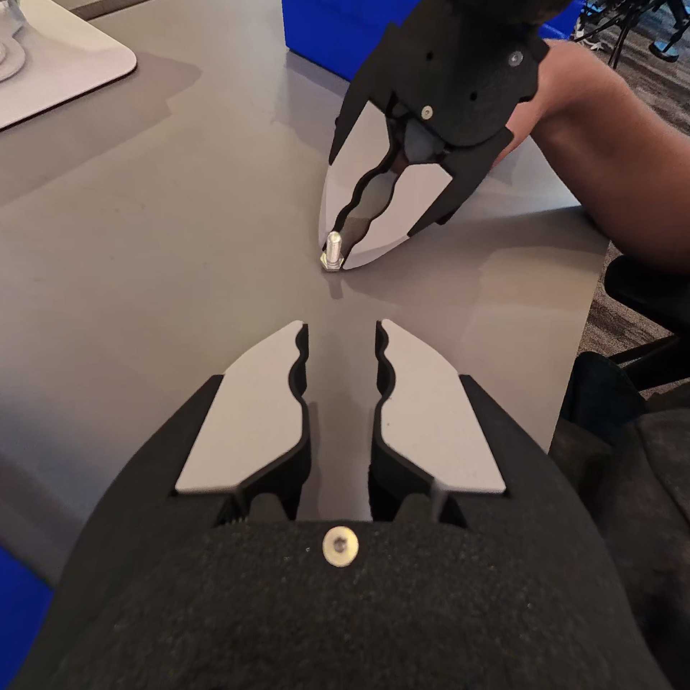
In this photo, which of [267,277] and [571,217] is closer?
[267,277]

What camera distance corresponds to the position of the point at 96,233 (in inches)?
8.33

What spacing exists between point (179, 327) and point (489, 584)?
0.208 meters

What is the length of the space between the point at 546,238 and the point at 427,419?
0.303m

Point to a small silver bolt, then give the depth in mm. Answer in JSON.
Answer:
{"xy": [332, 254], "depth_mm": 205}

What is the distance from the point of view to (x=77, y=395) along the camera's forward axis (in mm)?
170

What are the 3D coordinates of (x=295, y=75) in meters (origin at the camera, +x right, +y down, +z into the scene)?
(-0.055, -0.301, 0.323)

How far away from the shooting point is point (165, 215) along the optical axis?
0.745ft

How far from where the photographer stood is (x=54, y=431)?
0.162 m

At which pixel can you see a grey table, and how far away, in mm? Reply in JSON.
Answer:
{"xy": [156, 231], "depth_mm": 221}

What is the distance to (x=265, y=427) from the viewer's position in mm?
75

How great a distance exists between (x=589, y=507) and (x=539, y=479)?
215 millimetres

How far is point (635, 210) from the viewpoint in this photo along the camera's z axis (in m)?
0.277

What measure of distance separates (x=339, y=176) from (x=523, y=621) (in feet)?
0.697

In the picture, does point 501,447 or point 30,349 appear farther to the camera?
point 30,349

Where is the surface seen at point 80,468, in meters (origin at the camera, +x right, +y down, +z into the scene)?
(-0.144, 0.067, 0.157)

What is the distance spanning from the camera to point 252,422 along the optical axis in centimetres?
7.6

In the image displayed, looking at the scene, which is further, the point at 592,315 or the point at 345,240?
the point at 592,315

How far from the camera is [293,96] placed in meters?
0.308

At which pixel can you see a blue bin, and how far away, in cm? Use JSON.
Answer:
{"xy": [328, 41], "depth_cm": 31.0}
